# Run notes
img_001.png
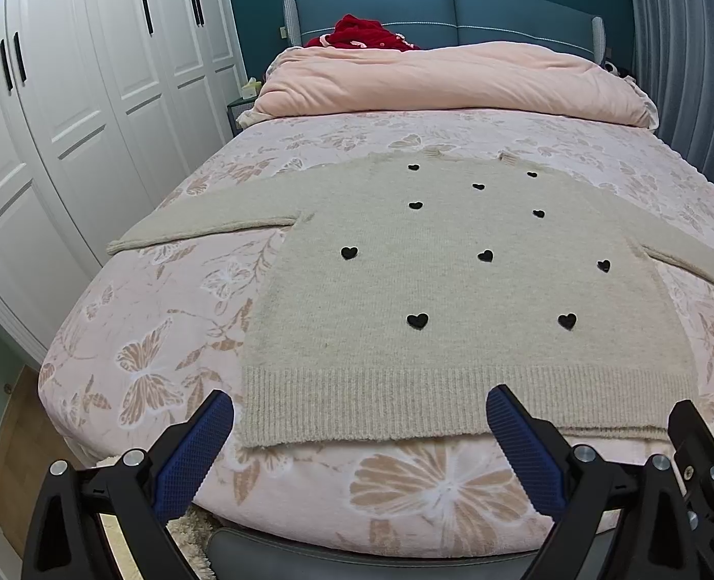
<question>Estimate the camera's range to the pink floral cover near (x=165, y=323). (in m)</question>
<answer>0.331 metres</answer>
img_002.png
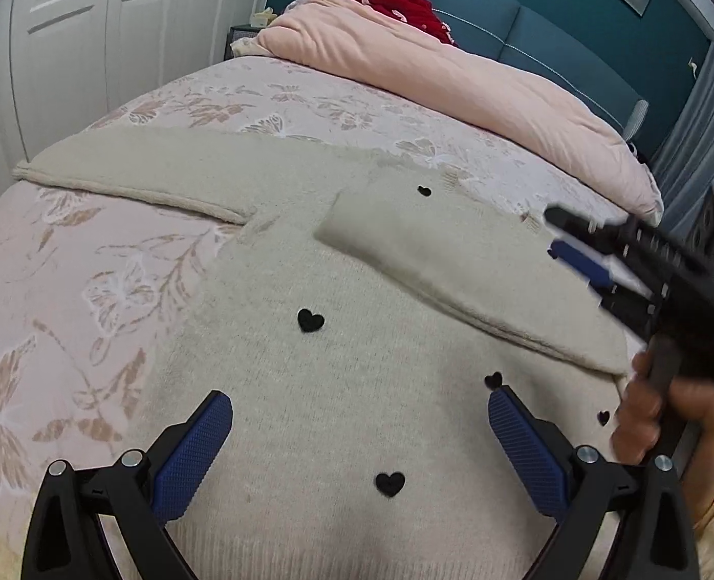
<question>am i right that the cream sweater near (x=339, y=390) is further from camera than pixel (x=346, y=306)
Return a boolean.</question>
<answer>false</answer>
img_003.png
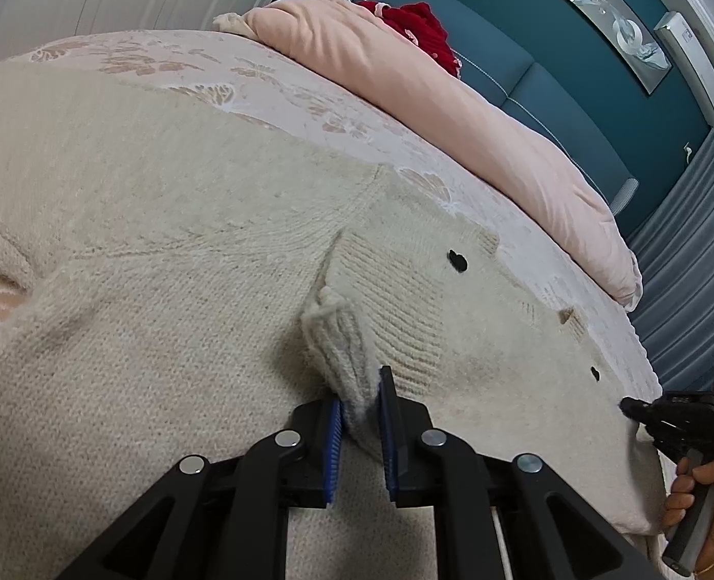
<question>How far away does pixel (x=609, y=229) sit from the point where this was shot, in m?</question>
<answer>1.024 metres</answer>
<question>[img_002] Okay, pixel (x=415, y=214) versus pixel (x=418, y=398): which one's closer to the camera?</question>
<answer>pixel (x=418, y=398)</answer>
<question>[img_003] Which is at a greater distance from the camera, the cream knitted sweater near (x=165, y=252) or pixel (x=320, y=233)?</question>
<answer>pixel (x=320, y=233)</answer>
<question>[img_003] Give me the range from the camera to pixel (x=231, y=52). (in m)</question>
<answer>0.350 metres</answer>
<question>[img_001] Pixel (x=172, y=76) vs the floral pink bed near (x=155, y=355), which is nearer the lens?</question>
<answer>the floral pink bed near (x=155, y=355)</answer>
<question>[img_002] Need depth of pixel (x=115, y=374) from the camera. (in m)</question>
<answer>0.163 metres</answer>
